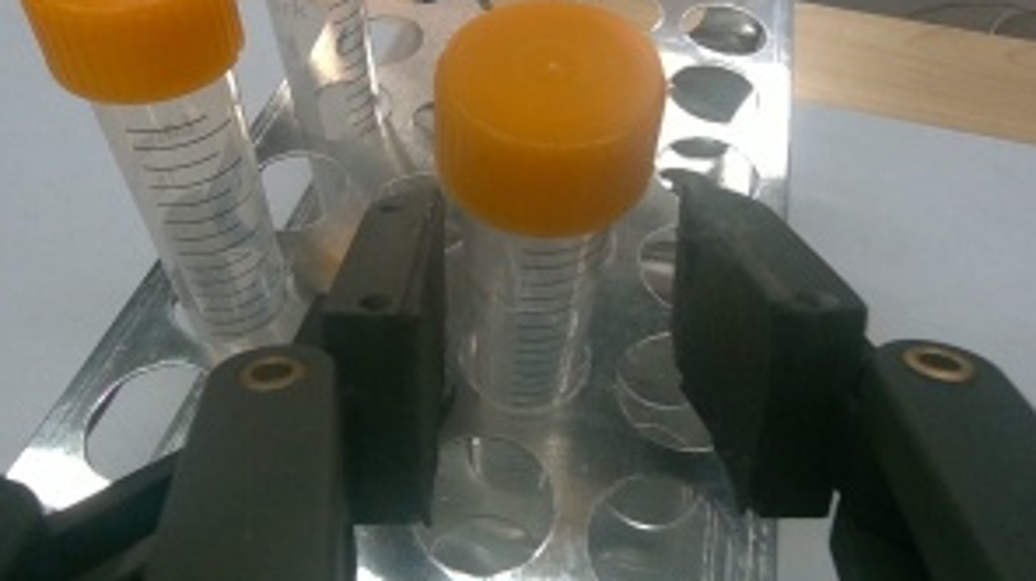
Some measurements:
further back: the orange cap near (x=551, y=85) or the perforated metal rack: The perforated metal rack.
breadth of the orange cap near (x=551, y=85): 2.0 cm.
